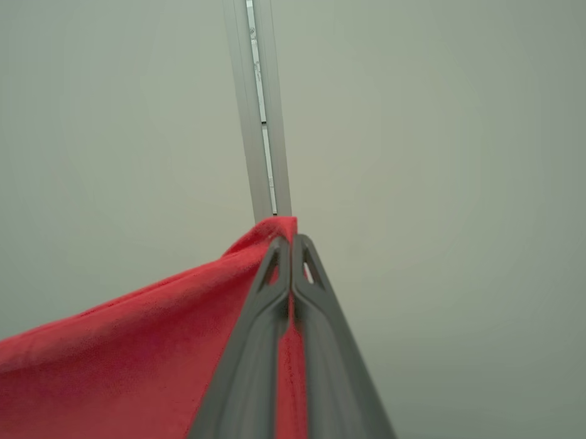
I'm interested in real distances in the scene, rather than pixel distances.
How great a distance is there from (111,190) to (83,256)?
19.4cm

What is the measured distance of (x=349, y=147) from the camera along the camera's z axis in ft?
1.895

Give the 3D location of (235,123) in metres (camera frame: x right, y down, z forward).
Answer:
(-0.111, -0.184, 0.591)

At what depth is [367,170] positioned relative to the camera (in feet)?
1.921

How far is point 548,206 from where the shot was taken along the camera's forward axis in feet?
1.820

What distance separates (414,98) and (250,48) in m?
0.303

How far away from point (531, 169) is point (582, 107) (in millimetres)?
119

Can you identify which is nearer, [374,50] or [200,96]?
[374,50]

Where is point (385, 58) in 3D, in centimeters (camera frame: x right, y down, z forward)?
(15.6, -27.4, 52.8)

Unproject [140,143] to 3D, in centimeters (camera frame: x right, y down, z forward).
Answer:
(-31.5, -15.6, 62.5)

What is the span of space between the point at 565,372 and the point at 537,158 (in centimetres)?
46.1

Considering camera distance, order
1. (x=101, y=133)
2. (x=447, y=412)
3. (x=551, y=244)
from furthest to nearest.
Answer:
1. (x=447, y=412)
2. (x=101, y=133)
3. (x=551, y=244)

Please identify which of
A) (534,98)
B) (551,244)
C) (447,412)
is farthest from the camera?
(447,412)

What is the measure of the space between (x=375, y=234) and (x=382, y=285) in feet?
0.372

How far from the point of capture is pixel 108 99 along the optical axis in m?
0.607

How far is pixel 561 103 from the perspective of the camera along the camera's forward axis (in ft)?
1.661

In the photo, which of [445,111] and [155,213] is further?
[155,213]

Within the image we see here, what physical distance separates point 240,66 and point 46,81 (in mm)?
423

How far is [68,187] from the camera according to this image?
2.203ft

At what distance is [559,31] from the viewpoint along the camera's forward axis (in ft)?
1.572

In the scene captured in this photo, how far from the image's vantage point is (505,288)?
609mm

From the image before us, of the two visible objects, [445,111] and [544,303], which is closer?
[445,111]

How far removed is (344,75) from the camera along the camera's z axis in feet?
1.785
